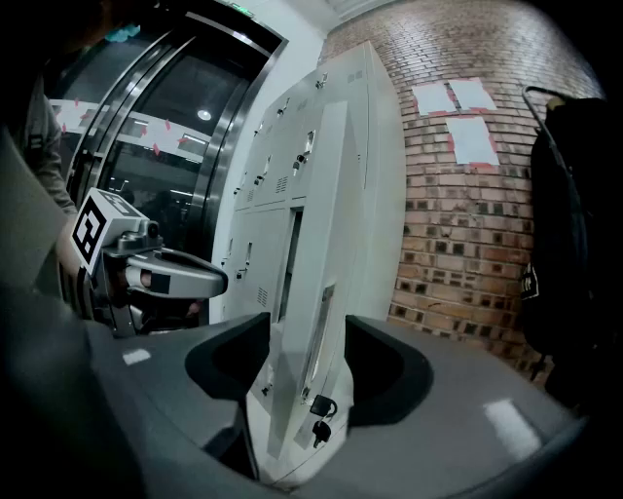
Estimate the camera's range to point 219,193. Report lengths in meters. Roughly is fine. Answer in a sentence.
From the viewpoint of this photo, point 219,193 is 0.84 m away.
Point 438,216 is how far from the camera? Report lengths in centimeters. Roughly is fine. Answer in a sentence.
Point 438,216 sits 50 cm from the camera.
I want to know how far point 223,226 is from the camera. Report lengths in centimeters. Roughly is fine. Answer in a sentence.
The estimated depth of point 223,226 from the camera is 87 cm.
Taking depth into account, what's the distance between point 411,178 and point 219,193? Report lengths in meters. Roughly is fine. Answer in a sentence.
The straight-line distance between point 411,178 and point 219,193 is 1.10 m.
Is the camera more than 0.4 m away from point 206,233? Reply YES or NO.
YES
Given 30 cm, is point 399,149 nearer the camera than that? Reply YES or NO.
NO
